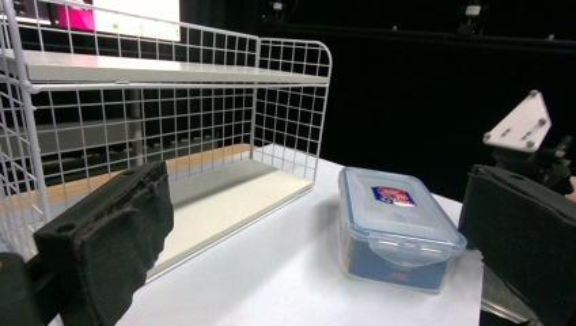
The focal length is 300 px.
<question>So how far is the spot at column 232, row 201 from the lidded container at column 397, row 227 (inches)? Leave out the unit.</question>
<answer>9.2</answer>
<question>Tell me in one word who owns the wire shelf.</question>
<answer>Unknown</answer>
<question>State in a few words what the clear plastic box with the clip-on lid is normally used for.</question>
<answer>Storing food or other small items.</answer>
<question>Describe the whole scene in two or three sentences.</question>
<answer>A clear plastic box with a lid and a colourful label sits on a white tabletop, to the right of a white wire rack with pale shelves. Two dark gripper fingers show at the left and right edges of the view. The background is mostly black, with part of a bright screen at the top left.</answer>
